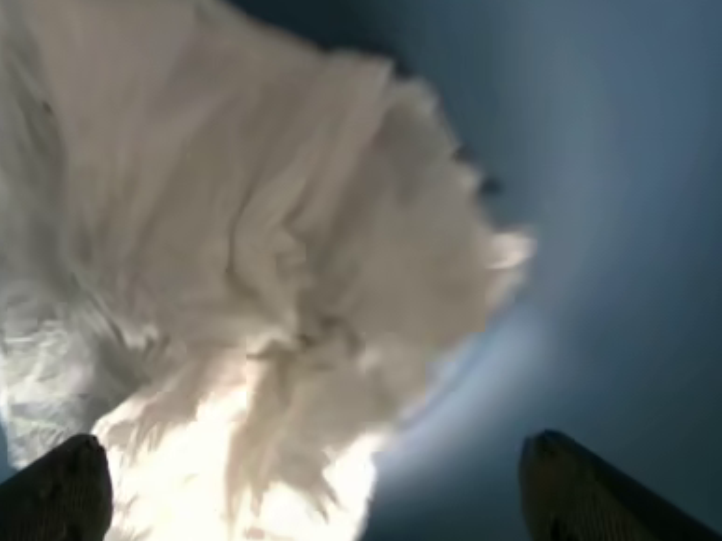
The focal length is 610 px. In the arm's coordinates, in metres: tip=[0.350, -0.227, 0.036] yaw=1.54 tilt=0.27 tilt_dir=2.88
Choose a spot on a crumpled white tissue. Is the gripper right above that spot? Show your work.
Crumpled white tissue: pixel (232, 269)
Where the gripper would land: (299, 421)
Gap right in the image ≈ -0.012 m
Gap up in the image ≈ 0.028 m
Image right, in the arm's axes = (cos(yaw), sin(yaw)) = (cos(1.54), sin(1.54)) = (0.031, 1.000)
Image up, in the arm's axes = (-sin(yaw), cos(yaw)) = (-1.000, 0.031)
Move = gap right × image right + gap up × image up = -0.012 × (0.031, 1.000) + 0.028 × (-1.000, 0.031) = (-0.028, -0.011) m
Target = tip + move = (0.350, -0.227) + (-0.028, -0.011) = (0.322, -0.238) m
Length of the move = √((-0.028)² + (-0.011)²) = 0.030 m
Lined up (within 0.02 m)? 0.030 ≥ 0.02, so no
